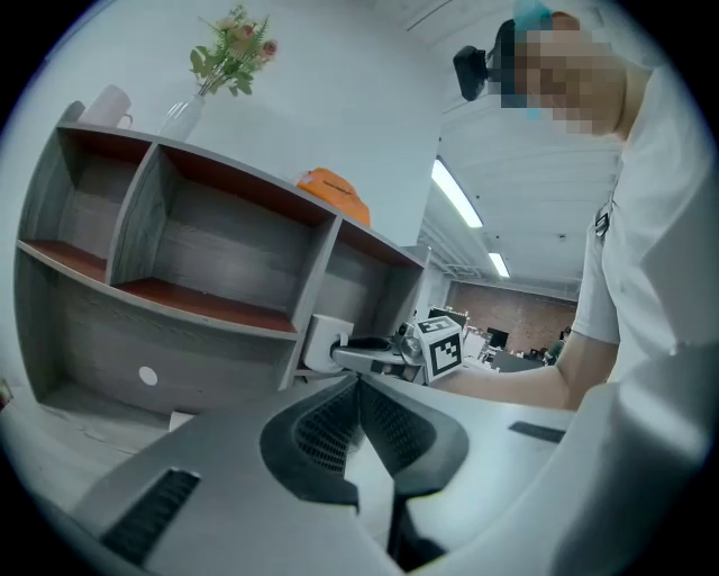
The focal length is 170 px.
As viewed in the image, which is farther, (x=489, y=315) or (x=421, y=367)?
(x=489, y=315)

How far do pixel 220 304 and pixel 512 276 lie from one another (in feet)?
18.60

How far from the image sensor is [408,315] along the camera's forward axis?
16.65 inches

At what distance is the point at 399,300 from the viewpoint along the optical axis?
0.46 m

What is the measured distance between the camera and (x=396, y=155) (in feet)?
1.59

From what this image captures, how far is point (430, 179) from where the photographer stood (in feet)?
1.98

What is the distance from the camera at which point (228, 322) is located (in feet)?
0.67

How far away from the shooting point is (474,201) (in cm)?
210.2

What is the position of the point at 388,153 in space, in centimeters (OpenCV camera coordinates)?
(9.0, -44.2, 46.7)

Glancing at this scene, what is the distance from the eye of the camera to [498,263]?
113.63 inches

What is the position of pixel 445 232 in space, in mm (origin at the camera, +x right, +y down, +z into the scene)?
(1789, -1186, 3275)

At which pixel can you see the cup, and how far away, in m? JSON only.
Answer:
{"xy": [320, 341], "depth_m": 0.256}

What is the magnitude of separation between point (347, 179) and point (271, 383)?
0.57 meters

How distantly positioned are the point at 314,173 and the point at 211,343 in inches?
15.91

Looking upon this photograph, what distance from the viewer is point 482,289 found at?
4325mm

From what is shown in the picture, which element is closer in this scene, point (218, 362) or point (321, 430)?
point (321, 430)

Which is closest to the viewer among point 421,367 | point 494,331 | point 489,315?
point 421,367

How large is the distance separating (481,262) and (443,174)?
3.49 meters
